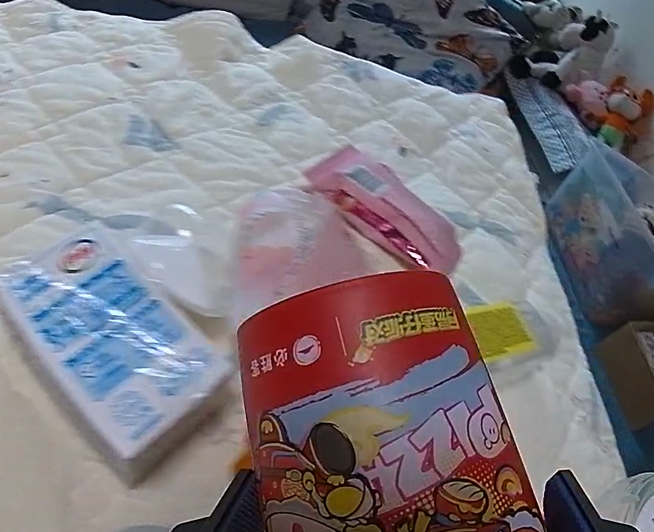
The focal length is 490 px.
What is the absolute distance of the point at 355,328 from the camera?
9.7 cm

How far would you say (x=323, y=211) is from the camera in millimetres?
262

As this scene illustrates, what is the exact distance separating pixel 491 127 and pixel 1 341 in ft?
1.78

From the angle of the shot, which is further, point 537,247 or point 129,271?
point 537,247

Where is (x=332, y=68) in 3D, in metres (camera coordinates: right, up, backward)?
(0.000, 0.212, -0.493)

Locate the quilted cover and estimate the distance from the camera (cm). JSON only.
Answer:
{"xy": [88, 147], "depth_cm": 31.2}

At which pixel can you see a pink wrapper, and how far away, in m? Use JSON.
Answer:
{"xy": [380, 207], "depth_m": 0.344}

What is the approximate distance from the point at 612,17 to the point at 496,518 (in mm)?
1920

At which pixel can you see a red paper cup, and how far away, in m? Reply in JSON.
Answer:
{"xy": [404, 511], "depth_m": 0.081}

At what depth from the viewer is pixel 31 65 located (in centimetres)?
34.5

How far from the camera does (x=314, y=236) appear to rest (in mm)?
252

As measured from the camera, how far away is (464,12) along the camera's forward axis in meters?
1.36

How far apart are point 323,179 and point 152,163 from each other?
12.3cm

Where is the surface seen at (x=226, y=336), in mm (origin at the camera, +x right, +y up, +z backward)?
(-46, -31, -219)

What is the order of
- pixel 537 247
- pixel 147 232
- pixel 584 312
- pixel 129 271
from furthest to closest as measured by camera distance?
pixel 584 312
pixel 537 247
pixel 147 232
pixel 129 271

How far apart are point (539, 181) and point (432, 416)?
54.59 inches

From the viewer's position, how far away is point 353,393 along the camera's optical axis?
91 mm

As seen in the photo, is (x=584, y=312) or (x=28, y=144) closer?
(x=28, y=144)

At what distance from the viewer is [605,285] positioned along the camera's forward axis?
0.95 metres

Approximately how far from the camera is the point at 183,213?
306 mm
